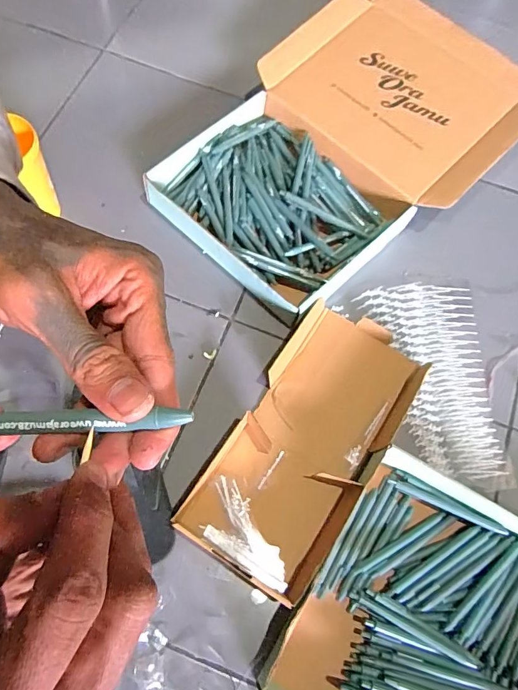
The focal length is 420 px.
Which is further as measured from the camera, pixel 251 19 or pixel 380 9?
pixel 251 19

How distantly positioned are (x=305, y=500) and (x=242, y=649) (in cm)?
18.1

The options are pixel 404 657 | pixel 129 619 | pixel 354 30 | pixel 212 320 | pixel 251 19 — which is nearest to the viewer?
pixel 129 619

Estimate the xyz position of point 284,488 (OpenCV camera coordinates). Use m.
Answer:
(0.030, 0.182, 0.512)

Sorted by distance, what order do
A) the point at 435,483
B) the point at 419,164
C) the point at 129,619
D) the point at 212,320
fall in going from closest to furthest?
the point at 129,619
the point at 435,483
the point at 212,320
the point at 419,164

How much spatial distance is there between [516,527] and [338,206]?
19.23 inches

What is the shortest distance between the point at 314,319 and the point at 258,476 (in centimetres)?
22.2

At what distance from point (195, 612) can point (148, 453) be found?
0.383 metres

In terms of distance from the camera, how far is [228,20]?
2.788 ft

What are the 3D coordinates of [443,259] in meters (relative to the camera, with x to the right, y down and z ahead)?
(0.275, -0.120, 0.683)

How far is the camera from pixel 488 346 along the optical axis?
621 millimetres

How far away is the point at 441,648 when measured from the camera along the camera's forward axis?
42.5 centimetres

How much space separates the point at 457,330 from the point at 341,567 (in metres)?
0.367

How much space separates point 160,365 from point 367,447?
427 mm

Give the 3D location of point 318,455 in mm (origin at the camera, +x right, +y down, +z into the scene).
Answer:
(74, 145, 532)

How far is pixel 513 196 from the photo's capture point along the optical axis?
29.02 inches

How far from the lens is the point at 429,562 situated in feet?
1.558

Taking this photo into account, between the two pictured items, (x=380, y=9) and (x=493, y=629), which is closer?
(x=493, y=629)

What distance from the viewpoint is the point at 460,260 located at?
0.686m

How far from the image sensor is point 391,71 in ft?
2.374

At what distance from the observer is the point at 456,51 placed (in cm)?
73.8

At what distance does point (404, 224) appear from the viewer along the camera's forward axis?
0.664m

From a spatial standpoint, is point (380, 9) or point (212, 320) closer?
point (212, 320)
